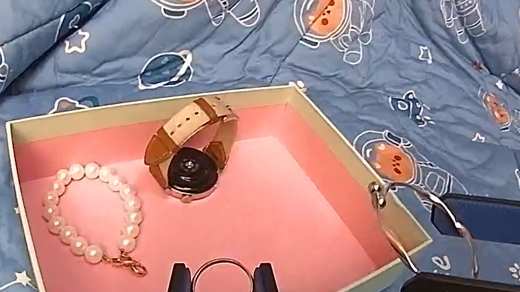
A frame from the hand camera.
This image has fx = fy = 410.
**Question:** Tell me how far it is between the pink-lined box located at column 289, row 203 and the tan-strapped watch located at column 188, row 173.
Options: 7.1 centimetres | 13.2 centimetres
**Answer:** 7.1 centimetres

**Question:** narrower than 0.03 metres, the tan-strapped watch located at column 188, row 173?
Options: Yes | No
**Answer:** No

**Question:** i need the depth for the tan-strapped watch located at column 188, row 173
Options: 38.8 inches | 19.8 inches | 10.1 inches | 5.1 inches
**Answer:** 10.1 inches

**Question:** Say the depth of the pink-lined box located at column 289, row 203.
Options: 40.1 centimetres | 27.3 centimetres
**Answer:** 27.3 centimetres

